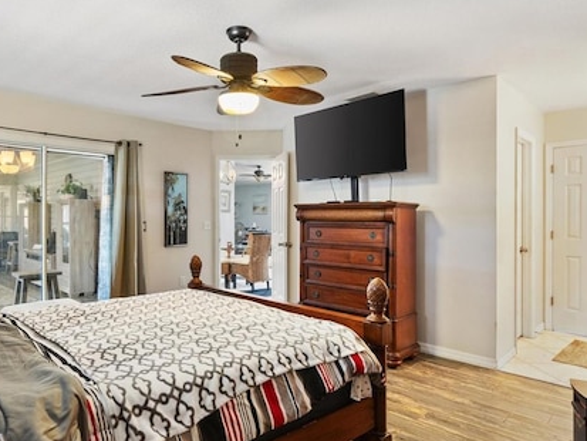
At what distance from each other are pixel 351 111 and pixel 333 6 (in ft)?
5.73

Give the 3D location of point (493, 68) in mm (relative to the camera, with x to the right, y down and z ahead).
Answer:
(1559, -1205, 3679)

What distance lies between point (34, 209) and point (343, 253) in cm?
315

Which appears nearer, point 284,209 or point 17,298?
point 17,298

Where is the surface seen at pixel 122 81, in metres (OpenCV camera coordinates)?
(-1.52, -1.23, 3.59)

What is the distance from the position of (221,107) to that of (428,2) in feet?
4.38

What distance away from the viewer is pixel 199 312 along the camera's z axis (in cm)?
235

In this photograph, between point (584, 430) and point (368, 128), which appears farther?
point (368, 128)

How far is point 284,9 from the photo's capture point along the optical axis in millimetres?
2480

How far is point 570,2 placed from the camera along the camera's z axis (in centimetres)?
263

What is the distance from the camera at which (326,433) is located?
195 centimetres

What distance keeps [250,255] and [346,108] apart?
11.1 ft

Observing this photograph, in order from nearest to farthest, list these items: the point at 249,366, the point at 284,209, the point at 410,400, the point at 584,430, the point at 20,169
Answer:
the point at 249,366
the point at 584,430
the point at 410,400
the point at 20,169
the point at 284,209

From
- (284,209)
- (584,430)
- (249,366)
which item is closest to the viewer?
(249,366)

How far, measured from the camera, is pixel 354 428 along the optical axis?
6.90ft

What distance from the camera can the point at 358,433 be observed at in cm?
213

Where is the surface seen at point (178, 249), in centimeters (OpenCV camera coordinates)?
(-149, 38, 525)

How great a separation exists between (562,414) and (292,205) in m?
3.16

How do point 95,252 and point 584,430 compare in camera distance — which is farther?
point 95,252

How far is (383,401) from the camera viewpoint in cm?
225

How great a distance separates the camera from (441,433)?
265 cm

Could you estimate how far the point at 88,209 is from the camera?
4.54m

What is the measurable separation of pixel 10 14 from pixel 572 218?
5.46m
